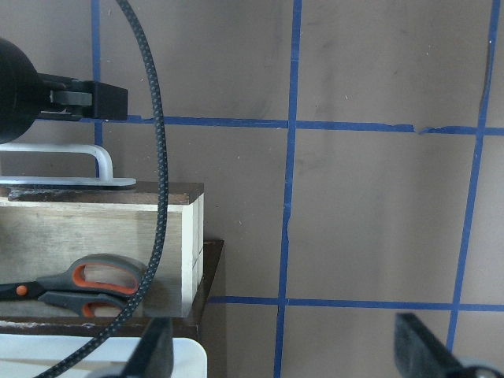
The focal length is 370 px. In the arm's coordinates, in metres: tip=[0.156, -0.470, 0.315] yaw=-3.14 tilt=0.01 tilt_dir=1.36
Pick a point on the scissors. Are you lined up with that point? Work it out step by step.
Scissors: pixel (100, 281)
Where the gripper would land: (265, 207)
Error right in the picture ≈ -0.167 m
Error up in the picture ≈ -0.051 m
Picture right, in the arm's axes = (cos(yaw), sin(yaw)) = (cos(-3.14), sin(-3.14)) = (-1.000, -0.002)
Picture up, in the arm's axes = (-sin(yaw), cos(yaw)) = (0.002, -1.000)
Move = error right * picture right + error up * picture up = -0.167 * (-1.000, -0.002) + (-0.051) * (0.002, -1.000) = (0.167, 0.051) m
New position = tip + move = (0.156, -0.470) + (0.167, 0.051) = (0.323, -0.419) m
Length of the move = sqrt(0.167^2 + 0.051^2) = 0.175 m
Lined up (within 0.02 m)? 0.175 >= 0.02, so no
